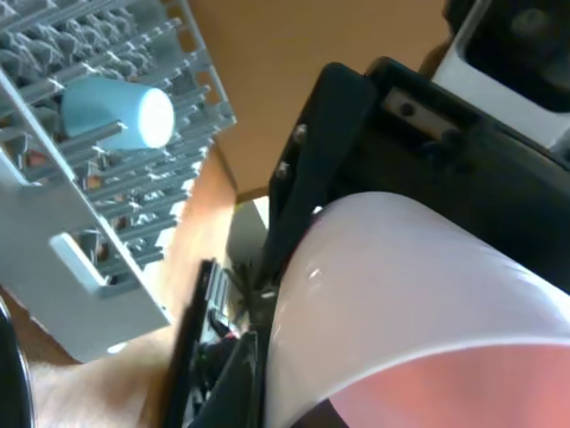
The spot at column 225, row 302 from the blue cup at column 118, row 113, distance?
0.353m

The spot at column 168, row 114 from the spot at column 58, row 357, distance?
0.248m

The spot at column 293, row 189 from the spot at column 530, row 38, distance?
0.088m

The spot at column 151, row 213 from the spot at column 308, row 55, distance?
0.484m

the camera and the blue cup at column 118, row 113 more than 0.9m apart? Answer yes or no.
no

What's the z-distance of the spot at column 168, row 114 from the camera?
0.396m

Find the depth of the spot at column 58, row 357.
0.316m

which one closer to camera, the spot at column 151, row 213 or the spot at column 530, row 38?
the spot at column 530, row 38

